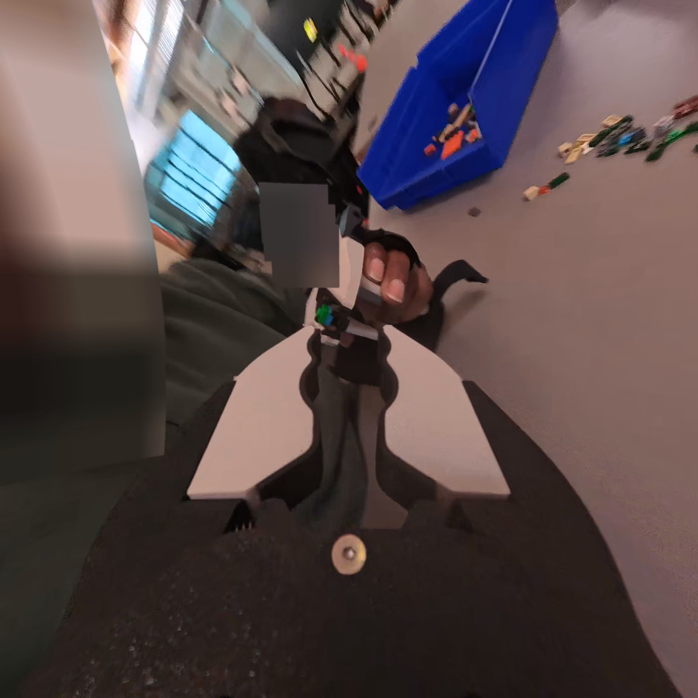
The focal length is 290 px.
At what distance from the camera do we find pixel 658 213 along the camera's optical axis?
0.720ft

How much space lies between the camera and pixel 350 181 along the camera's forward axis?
1.263m

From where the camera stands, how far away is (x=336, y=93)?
4.440m

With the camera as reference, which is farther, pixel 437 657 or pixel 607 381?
pixel 607 381

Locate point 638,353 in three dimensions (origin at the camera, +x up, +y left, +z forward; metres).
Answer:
(-0.003, -0.189, 0.191)

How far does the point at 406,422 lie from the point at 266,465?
3.7 centimetres

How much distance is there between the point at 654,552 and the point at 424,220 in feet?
1.436

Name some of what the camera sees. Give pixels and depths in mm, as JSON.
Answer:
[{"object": "blue bin", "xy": [453, 113], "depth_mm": 533}]

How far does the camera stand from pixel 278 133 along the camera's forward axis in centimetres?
130.3

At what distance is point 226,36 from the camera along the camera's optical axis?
4.477 meters

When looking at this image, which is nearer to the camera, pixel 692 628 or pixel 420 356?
pixel 420 356

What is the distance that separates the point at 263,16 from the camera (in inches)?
159.55

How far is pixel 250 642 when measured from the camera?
0.041 m

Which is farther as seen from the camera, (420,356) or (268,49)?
(268,49)

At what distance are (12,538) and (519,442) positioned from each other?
30.5cm

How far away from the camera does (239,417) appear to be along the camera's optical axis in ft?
0.265

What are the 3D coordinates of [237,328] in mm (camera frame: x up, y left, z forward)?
(25, 141, 370)

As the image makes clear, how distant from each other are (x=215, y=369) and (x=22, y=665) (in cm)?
22.5
